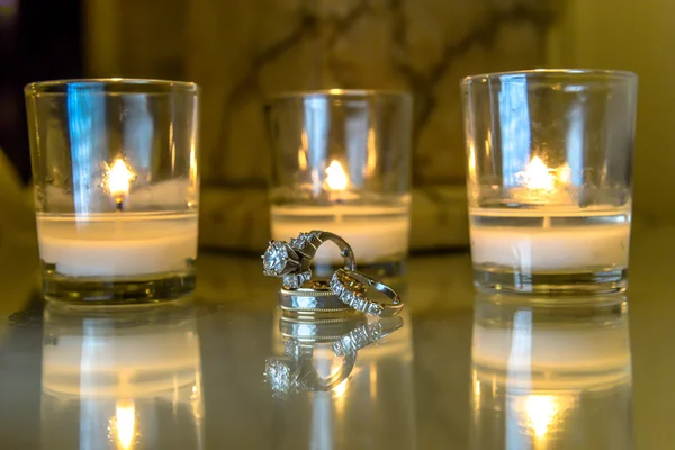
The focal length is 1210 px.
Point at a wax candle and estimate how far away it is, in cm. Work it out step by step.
Location: (549, 234)
Edges: (470, 232), (629, 236)
Apparent size = √((629 − 470)² + (236 − 232)²) = 159 px
Real size ≈ 4.6 cm
Depth = focal length × real size ÷ apparent size = 1210 × 4.6 ÷ 159 = 35.0 cm
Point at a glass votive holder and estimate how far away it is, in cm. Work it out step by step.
Location: (549, 178)
Edges: (549, 70), (549, 293)
Apparent size = 293 − 70 = 223 px
Real size ≈ 6.5 cm
Depth = focal length × real size ÷ apparent size = 1210 × 6.5 ÷ 223 = 35.3 cm
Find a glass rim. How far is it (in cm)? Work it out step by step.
Location: (557, 73)
Edges: (462, 78), (636, 73)
Apparent size = √((636 − 462)² + (78 − 73)²) = 174 px
Real size ≈ 5.1 cm
Depth = focal length × real size ÷ apparent size = 1210 × 5.1 ÷ 174 = 35.5 cm
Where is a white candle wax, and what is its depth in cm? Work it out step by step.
Location: (117, 243)
Edges: (39, 244), (196, 242)
Apparent size = √((196 − 39)² + (244 − 242)²) = 157 px
Real size ≈ 4.6 cm
Depth = focal length × real size ÷ apparent size = 1210 × 4.6 ÷ 157 = 35.5 cm
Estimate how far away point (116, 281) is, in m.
0.355
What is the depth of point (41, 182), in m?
0.362
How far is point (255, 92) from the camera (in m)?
0.511
